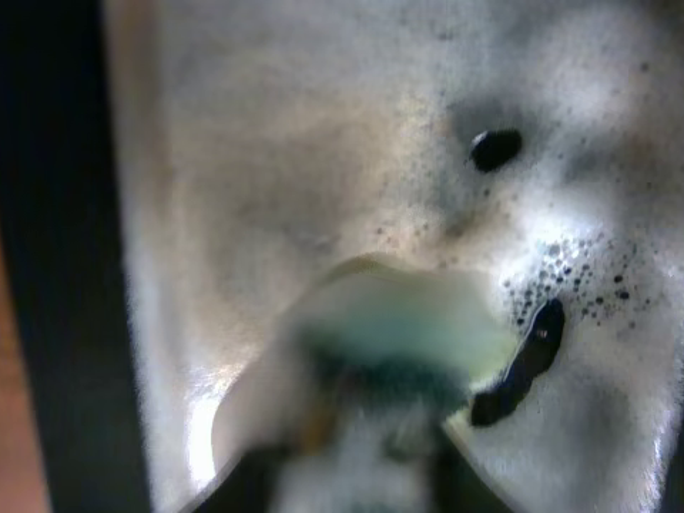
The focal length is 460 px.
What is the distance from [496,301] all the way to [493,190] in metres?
0.031

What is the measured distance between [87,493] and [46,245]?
0.335ft

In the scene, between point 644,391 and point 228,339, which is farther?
point 228,339

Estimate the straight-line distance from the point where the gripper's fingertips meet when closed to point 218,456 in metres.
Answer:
0.100

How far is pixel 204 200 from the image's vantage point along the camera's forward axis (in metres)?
0.153

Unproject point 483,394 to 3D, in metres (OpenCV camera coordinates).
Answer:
(0.042, 0.041, 0.136)

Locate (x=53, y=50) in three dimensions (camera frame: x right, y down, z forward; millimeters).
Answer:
(-92, -66, 149)

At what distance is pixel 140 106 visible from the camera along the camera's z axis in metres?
0.152

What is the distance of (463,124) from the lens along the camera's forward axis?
12.4 centimetres

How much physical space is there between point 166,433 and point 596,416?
5.98 inches

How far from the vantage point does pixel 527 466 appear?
14.1 cm

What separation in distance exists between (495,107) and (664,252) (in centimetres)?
5.8

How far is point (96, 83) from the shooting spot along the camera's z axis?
150mm

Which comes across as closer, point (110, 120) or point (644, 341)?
point (644, 341)

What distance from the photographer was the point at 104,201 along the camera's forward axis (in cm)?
15.7

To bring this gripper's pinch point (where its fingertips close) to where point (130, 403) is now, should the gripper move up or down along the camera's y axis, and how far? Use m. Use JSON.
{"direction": "down", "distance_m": 0.021}

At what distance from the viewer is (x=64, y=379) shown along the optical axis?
0.582 ft

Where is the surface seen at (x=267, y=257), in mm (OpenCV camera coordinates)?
(-24, 0, 151)

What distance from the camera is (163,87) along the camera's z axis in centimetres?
14.9

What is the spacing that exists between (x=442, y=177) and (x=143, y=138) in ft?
0.325

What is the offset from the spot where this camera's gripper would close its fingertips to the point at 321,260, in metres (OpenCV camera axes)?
(-0.008, -0.033, 0.050)

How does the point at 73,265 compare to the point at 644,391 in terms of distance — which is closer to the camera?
the point at 644,391

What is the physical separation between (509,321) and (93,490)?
0.575 ft

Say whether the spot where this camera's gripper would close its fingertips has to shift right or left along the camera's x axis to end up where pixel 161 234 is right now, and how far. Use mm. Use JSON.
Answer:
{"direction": "left", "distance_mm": 64}

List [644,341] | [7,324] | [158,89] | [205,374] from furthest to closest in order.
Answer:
[7,324], [205,374], [158,89], [644,341]

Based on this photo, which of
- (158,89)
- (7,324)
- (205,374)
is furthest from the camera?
(7,324)

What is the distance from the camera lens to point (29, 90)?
6.11 inches
